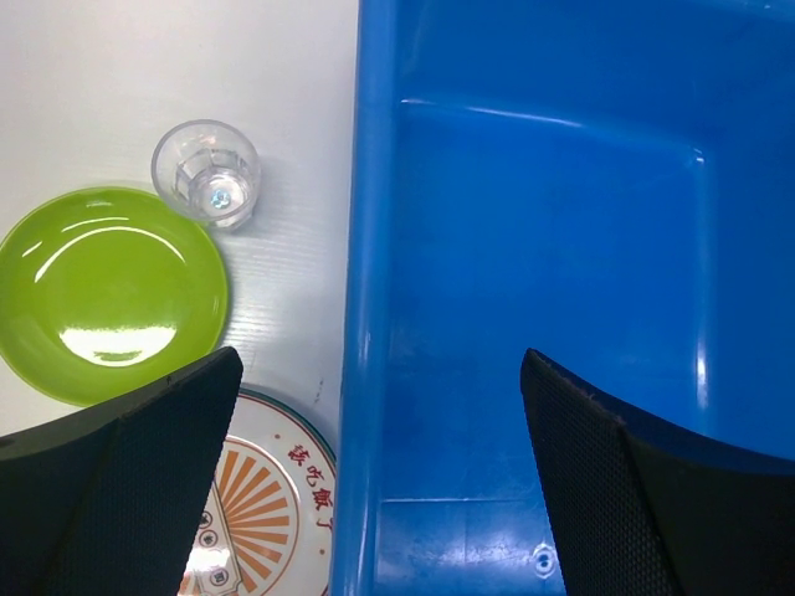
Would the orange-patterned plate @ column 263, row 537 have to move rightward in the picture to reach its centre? yes
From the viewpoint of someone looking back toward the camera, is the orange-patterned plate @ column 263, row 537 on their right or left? right
